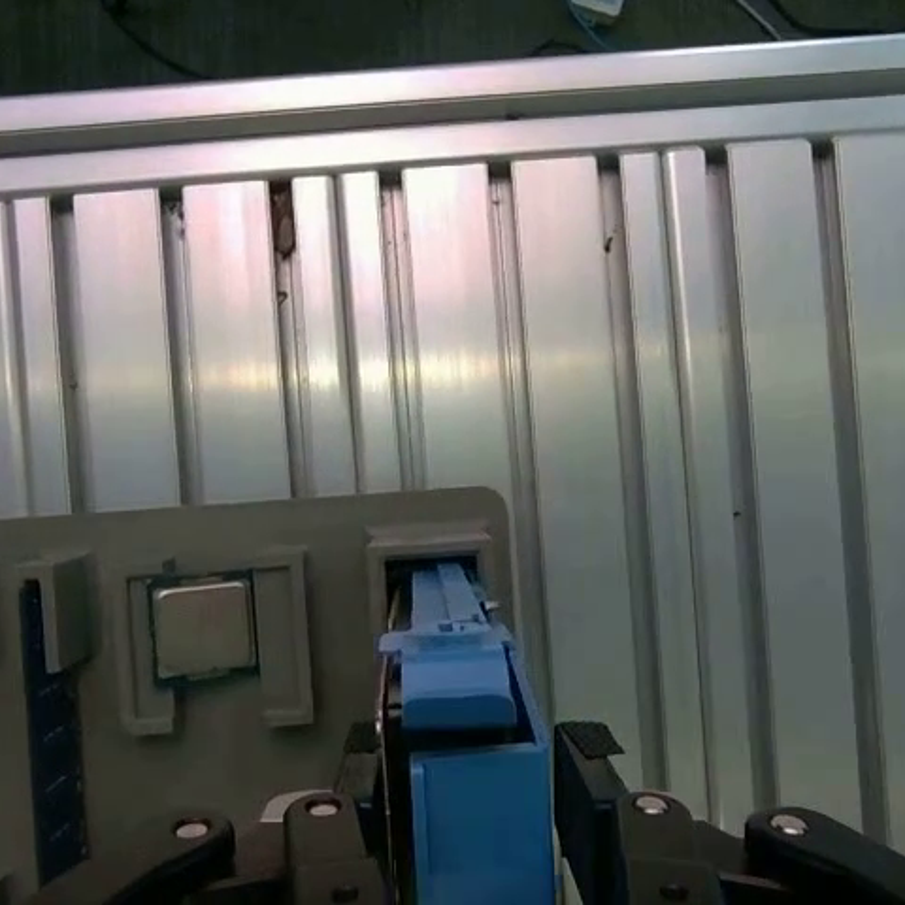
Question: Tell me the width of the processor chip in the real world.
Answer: Somewhere near 32mm.

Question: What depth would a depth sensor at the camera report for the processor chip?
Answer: Close to 251mm.

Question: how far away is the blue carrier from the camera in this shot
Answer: It's roughly 117mm from the lens.

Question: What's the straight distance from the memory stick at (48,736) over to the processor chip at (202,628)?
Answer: They're about 59mm apart.

